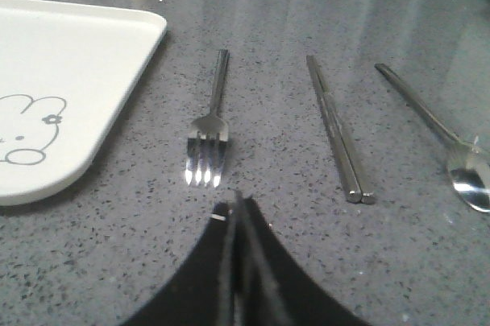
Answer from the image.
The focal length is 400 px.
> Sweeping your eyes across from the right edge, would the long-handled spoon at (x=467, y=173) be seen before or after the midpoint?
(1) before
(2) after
(1)
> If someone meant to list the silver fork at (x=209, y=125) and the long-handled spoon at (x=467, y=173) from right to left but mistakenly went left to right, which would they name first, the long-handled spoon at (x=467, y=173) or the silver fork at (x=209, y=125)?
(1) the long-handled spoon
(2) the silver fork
(2)
